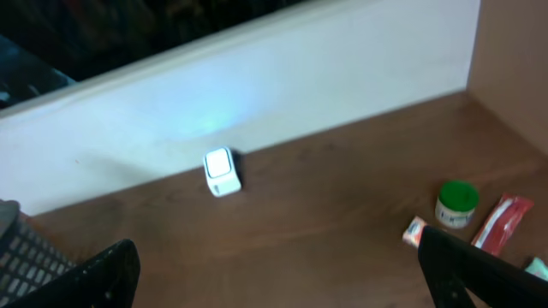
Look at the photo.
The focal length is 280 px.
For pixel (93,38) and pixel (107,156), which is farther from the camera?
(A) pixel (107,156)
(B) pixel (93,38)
A
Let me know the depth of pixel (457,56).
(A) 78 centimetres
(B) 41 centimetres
A
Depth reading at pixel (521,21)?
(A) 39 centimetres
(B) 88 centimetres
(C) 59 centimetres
C
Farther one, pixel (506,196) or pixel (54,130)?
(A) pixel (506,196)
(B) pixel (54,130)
B
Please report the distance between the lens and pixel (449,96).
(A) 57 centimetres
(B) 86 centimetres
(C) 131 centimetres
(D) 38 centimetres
B
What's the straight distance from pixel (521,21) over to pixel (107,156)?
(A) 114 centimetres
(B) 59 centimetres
A
